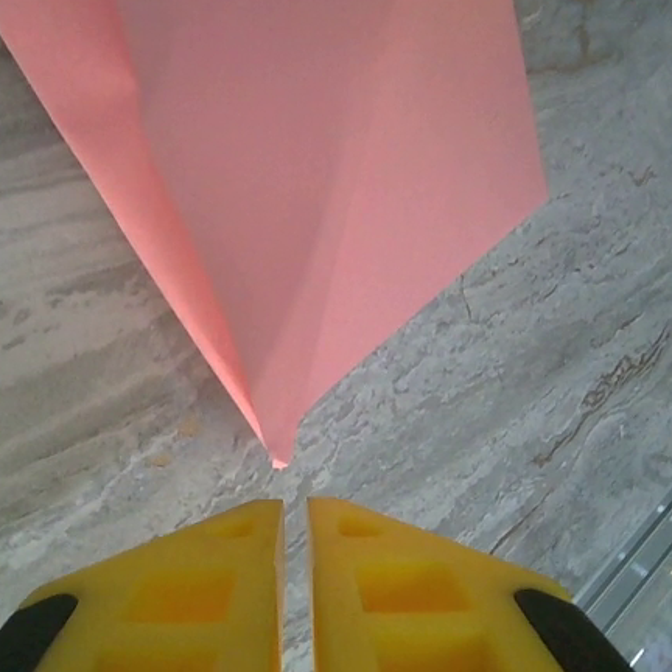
Am I, at my fingertips, closer than 4 cm to the paper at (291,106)? Write 1 for yes and 0 for no.
Answer: 0
